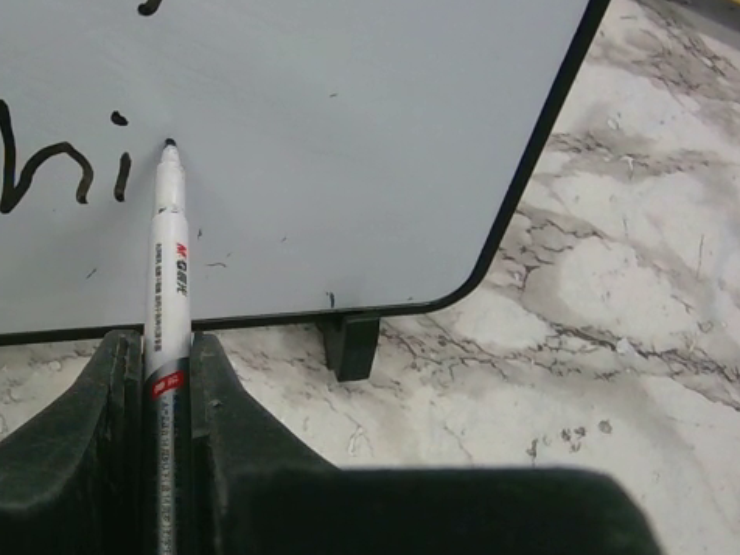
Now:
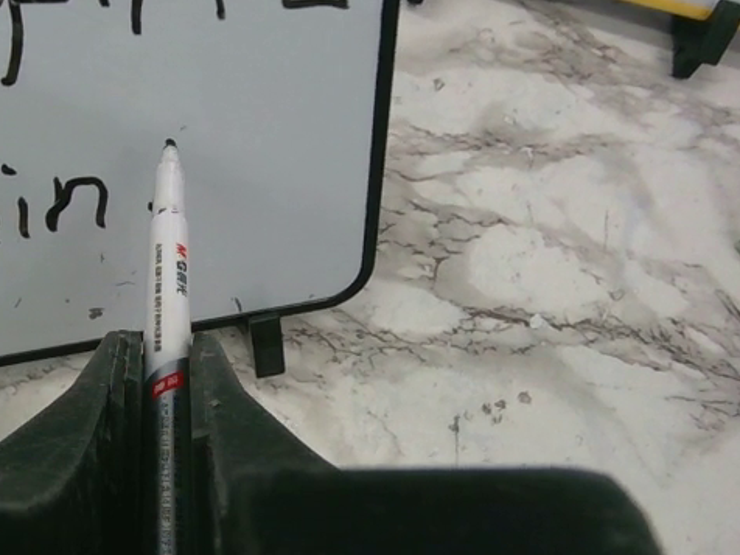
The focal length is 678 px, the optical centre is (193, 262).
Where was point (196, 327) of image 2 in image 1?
[280, 318]
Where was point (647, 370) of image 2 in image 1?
[729, 410]
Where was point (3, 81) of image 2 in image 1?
[141, 9]
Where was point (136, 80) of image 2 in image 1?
[297, 29]
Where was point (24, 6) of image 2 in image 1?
out of view
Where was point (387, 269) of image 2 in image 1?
hidden
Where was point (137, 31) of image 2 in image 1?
out of view
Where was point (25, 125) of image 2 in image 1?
[153, 66]
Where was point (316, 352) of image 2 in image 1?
[394, 355]
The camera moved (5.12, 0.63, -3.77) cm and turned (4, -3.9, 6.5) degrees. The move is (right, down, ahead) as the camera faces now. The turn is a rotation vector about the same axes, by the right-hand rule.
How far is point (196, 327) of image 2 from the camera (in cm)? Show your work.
Match in image 1: (280, 318)
Lens distortion: small
Without the rotation = (280, 318) rotated by (-4, 3.9, -6.5) degrees = (337, 354)
Parallax in x = 337 - 196 = 141 px
Pixels from centre = 337 - 193 = 144 px
Depth = (focal length · move right - pixels from centre · move ahead) / parallax = (678 · 5.12 - 144 · (-3.77)) / 141 = (3471.36 - (-542.88)) / 141 = 4014.24 / 141 = 28.5 cm
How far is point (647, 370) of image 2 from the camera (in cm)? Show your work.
Match in image 1: (729, 410)
Lens distortion: too large to triangulate
Depth by eye ≈ 30.9 cm
